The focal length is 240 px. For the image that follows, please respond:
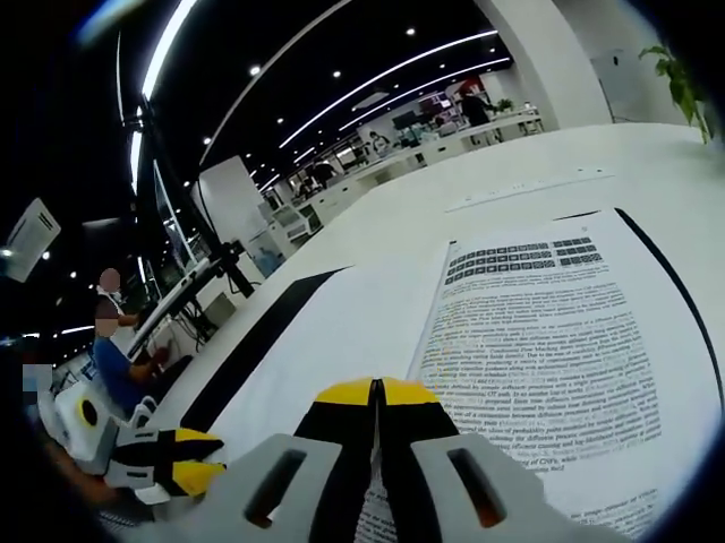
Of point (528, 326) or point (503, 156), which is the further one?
point (503, 156)

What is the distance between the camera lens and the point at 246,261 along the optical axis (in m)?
1.916

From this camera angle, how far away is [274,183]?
5.393 metres

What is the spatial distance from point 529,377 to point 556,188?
28.2 cm

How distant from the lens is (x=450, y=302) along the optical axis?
16.4 centimetres

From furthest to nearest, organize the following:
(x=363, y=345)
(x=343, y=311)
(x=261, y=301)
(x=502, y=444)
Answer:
(x=261, y=301) → (x=343, y=311) → (x=363, y=345) → (x=502, y=444)

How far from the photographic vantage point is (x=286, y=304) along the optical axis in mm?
350

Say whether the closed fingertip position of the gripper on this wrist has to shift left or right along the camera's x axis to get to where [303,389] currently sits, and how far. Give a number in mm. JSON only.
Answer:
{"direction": "left", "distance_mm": 58}

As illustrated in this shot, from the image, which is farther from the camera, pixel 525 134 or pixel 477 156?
pixel 525 134

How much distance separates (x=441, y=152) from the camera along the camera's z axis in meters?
1.909

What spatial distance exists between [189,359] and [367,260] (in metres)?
1.611

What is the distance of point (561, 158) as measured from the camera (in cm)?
31.4

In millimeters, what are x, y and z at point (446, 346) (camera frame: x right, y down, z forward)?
(44, 41, 133)

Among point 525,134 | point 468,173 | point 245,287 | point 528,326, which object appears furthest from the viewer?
point 525,134

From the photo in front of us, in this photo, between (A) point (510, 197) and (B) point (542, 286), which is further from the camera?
(A) point (510, 197)

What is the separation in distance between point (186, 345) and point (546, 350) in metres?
1.860

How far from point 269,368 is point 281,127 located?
5.686m

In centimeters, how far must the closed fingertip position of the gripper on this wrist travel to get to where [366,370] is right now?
2.8

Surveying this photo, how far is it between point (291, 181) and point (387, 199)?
563.9cm

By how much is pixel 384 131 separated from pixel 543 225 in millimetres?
6371

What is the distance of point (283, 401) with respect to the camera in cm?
16.5

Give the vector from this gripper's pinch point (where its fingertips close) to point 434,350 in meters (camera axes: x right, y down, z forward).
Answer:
(0.033, -0.018, 0.011)

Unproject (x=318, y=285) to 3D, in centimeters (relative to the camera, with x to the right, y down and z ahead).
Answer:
(-7.8, 1.2, 34.6)

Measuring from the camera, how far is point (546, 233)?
6.48 inches

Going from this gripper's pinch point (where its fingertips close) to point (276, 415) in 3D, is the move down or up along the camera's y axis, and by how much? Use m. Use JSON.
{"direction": "down", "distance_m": 0.045}

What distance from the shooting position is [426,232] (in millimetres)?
317

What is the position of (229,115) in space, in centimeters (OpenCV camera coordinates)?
(-213.2, -241.6, 247.5)
